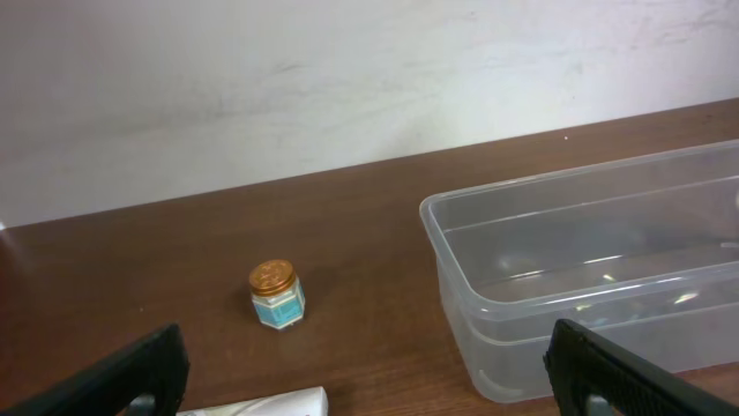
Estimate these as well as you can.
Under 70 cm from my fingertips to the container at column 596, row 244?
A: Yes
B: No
A: Yes
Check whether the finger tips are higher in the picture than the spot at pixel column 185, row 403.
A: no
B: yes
B: yes
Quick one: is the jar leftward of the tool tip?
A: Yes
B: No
A: Yes
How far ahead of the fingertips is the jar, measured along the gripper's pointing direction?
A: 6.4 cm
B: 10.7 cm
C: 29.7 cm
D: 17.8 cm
D: 17.8 cm
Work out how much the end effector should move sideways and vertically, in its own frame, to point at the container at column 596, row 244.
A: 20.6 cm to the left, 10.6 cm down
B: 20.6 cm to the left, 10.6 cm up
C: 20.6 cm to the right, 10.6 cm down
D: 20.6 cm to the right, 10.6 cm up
C: 20.6 cm to the right, 10.6 cm down
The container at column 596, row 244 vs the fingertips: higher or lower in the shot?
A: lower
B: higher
B: higher
